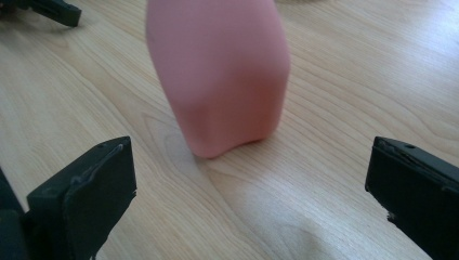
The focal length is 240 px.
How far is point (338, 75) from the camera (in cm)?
19.7
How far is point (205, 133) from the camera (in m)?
0.133
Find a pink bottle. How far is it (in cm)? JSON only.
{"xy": [217, 42], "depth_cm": 9.9}
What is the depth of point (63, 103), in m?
0.204
